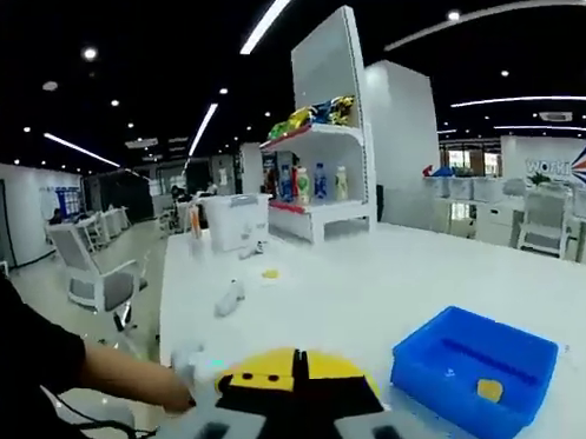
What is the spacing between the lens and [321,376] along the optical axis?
3.23 inches

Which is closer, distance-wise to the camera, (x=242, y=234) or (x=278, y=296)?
(x=278, y=296)

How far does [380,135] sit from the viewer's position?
2855 mm

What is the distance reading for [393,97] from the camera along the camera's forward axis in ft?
8.714

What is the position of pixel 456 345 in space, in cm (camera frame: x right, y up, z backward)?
(28.9, -22.1, -32.6)

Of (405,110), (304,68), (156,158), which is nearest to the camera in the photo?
(304,68)

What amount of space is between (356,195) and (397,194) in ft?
5.557

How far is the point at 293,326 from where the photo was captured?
49.4cm

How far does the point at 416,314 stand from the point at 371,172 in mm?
882

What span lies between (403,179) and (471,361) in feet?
9.205

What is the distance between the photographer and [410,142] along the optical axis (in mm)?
2810

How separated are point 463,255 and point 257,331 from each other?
750 mm

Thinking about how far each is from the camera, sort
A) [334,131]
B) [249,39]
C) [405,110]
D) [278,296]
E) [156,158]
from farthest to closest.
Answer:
[156,158] > [405,110] > [249,39] > [334,131] > [278,296]

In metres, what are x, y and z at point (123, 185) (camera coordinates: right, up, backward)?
(-4.889, 1.027, -5.896)

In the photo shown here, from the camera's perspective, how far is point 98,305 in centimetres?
101.9

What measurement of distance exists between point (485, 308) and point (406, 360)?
0.332m

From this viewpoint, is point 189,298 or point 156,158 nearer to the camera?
point 189,298

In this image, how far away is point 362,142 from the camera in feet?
3.856

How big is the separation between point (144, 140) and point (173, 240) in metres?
5.623

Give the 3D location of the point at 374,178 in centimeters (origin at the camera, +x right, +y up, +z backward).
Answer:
(41.5, 21.4, -121.5)

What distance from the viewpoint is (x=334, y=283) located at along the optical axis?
27.07 inches

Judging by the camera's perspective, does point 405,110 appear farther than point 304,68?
Yes

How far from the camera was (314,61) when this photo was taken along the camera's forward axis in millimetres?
1407
